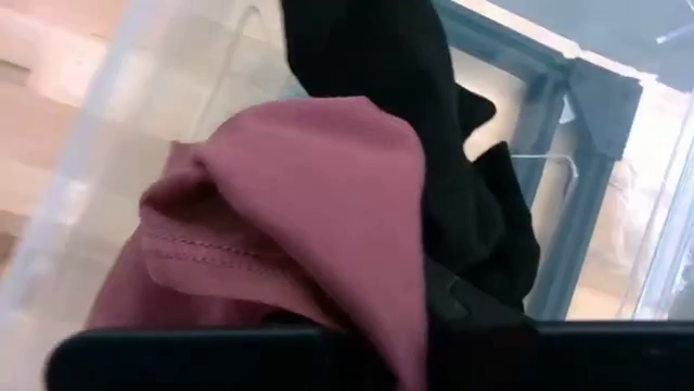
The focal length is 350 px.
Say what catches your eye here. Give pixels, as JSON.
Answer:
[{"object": "maroon cloth", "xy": [293, 227]}]

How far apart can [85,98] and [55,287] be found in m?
0.125

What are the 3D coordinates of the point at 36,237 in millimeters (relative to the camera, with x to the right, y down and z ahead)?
(-200, 27, 227)

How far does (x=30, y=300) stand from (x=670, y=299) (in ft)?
1.585

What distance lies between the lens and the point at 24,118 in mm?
226

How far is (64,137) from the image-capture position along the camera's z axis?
0.230 m

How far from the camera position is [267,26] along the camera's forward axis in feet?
0.825

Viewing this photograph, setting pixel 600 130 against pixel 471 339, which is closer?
pixel 471 339

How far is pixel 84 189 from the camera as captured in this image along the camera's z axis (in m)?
0.231

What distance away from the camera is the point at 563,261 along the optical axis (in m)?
0.276

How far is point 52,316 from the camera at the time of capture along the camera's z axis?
0.747 ft

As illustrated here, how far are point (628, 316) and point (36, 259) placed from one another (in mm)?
445

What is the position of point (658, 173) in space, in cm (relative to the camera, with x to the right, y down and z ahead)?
(26.3, -1.8, 29.3)

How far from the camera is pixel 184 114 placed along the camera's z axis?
0.242 metres

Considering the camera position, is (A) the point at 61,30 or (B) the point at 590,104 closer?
(A) the point at 61,30

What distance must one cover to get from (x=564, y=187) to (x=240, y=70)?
268 mm

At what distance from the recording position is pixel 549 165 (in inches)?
11.11

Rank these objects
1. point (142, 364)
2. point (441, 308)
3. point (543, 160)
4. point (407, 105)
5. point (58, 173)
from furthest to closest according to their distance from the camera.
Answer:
1. point (543, 160)
2. point (58, 173)
3. point (407, 105)
4. point (441, 308)
5. point (142, 364)
